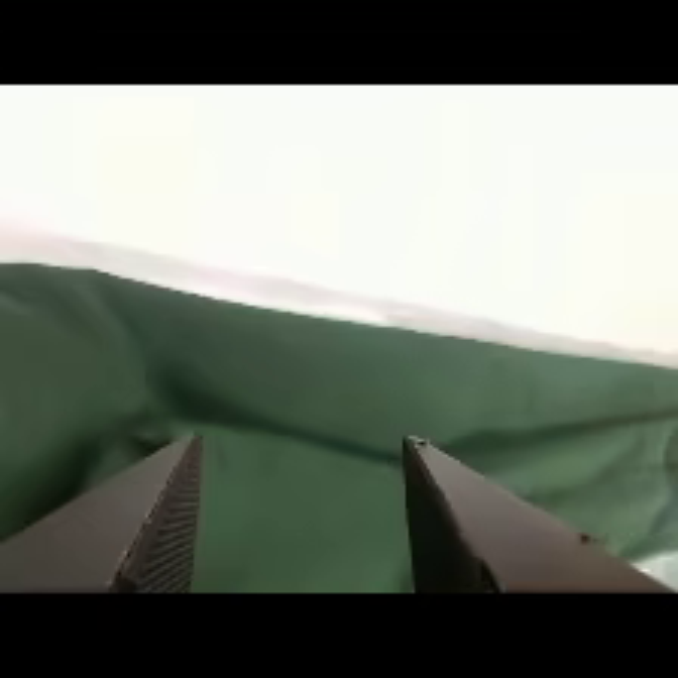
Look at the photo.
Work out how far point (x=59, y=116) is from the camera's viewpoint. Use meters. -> 0.218 m
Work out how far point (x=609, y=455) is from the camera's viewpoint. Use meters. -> 0.536 m
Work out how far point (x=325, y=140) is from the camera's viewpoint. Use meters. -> 0.294 m
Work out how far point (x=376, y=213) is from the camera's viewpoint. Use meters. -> 0.327 m
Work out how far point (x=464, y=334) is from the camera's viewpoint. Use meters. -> 0.397 m
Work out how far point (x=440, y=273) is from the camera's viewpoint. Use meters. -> 0.371 m
